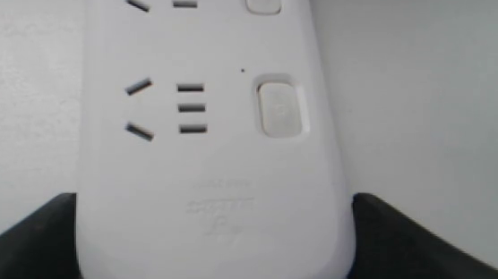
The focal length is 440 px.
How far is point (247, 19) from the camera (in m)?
0.138
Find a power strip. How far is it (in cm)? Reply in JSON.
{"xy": [213, 201], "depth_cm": 11.5}
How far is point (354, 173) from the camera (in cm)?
15.2
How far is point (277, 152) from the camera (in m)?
0.122
